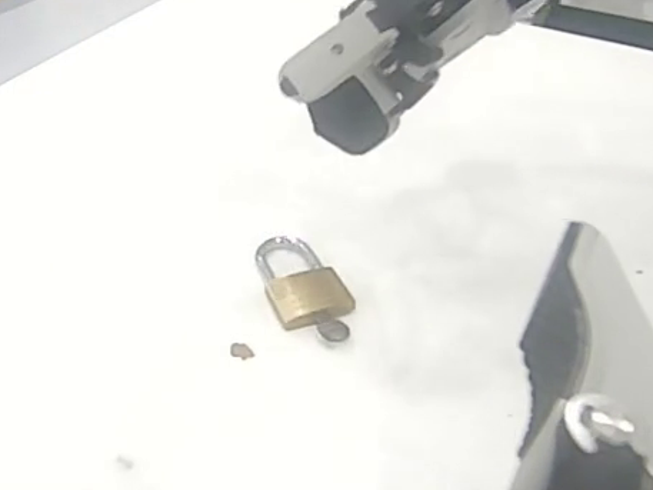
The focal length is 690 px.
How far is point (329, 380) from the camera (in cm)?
36.2
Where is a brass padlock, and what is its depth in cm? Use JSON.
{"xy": [309, 297], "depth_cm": 40.0}
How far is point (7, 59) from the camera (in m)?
2.08
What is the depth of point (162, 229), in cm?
46.2
